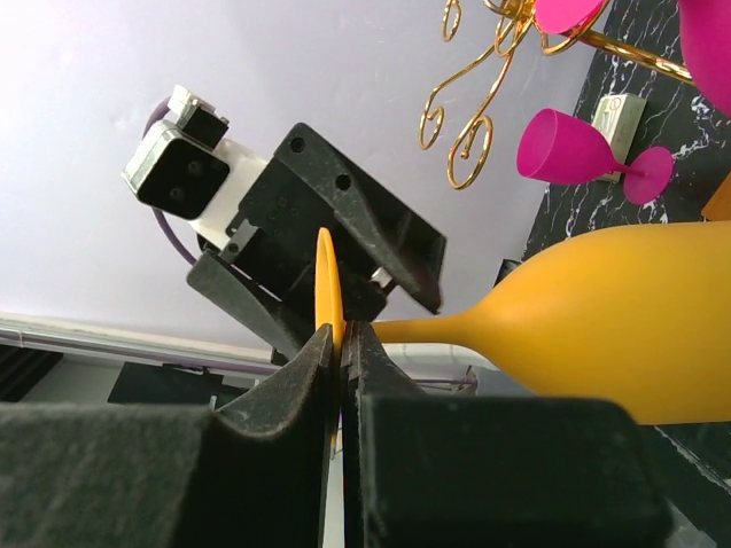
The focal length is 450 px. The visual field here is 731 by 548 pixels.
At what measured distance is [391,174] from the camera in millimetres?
788

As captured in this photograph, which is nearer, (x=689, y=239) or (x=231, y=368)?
(x=689, y=239)

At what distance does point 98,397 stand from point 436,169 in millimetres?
3196

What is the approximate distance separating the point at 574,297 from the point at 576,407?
0.422 feet

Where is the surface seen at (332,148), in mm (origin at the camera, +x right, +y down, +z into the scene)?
(-17, -63, 227)

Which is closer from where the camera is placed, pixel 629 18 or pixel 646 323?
pixel 646 323

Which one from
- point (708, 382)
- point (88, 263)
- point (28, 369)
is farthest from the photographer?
point (28, 369)

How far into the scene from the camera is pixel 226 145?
258 mm

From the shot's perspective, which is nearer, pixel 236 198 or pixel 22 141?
pixel 236 198

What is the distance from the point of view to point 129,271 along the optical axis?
0.782 m

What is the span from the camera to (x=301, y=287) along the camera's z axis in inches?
9.88

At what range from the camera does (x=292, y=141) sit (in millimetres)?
231

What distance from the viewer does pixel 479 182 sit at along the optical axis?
2.662 ft

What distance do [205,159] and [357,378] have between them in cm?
19.3

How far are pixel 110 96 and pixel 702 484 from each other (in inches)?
35.35

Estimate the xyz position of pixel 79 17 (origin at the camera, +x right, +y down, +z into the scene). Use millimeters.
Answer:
(-413, -371, 651)

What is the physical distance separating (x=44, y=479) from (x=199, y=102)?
0.793 ft

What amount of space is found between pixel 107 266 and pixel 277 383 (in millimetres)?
808

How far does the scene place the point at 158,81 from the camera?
27.26 inches

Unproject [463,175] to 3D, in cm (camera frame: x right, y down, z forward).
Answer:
(17.3, -17.3, 80.0)

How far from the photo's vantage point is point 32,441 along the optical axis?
3.1cm

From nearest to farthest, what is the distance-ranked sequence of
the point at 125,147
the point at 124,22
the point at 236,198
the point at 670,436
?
the point at 236,198 → the point at 670,436 → the point at 124,22 → the point at 125,147

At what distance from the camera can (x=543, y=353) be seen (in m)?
0.153
